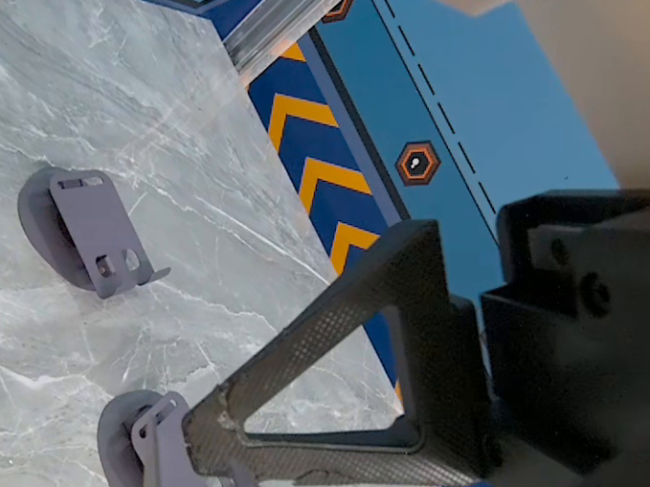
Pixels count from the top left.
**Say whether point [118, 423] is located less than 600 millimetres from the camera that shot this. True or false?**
true

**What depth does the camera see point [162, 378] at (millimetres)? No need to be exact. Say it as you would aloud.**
four hundred ten millimetres

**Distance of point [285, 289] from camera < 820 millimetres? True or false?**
true

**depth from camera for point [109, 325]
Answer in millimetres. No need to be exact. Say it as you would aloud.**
three hundred ninety-three millimetres

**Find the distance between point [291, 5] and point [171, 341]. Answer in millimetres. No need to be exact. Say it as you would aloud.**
four hundred forty-seven millimetres

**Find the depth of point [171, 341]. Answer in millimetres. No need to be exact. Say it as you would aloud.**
four hundred thirty-five millimetres

